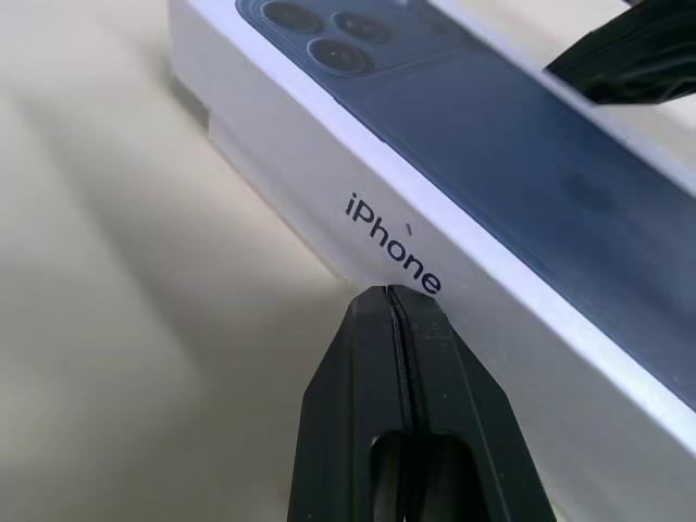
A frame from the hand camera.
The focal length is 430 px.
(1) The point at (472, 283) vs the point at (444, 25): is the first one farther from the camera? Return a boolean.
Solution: false
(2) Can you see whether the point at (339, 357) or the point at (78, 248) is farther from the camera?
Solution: the point at (78, 248)
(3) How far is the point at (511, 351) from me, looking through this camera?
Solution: 0.08 m
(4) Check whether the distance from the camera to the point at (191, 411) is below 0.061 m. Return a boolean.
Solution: false
